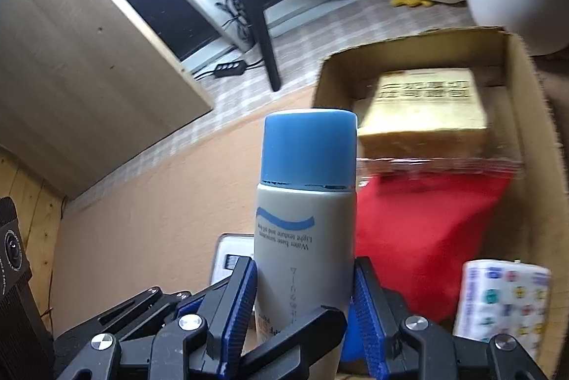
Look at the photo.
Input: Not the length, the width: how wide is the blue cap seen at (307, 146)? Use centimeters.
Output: approx. 3 centimeters
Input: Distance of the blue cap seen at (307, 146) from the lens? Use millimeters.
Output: approx. 97 millimeters
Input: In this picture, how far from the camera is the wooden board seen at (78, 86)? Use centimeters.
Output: approx. 37 centimeters
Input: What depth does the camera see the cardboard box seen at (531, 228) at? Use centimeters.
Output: approx. 16 centimeters
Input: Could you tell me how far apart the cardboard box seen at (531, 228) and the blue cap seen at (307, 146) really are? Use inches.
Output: approx. 7 inches
